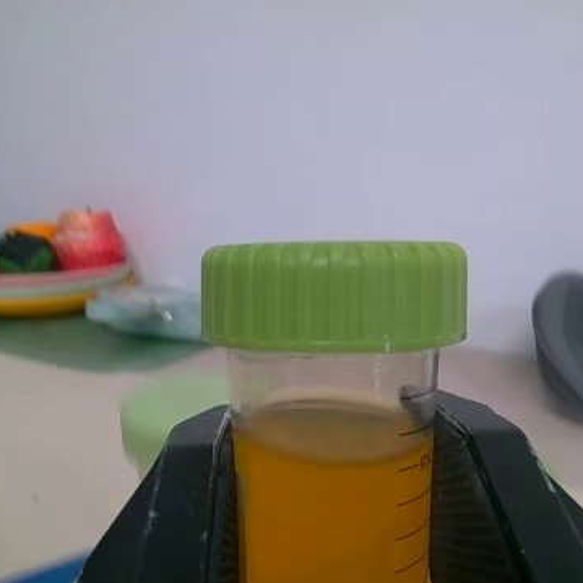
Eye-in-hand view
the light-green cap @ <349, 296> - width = 1.2 centimetres
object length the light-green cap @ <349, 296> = 3.2 centimetres
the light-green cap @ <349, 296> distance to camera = 7.0 centimetres
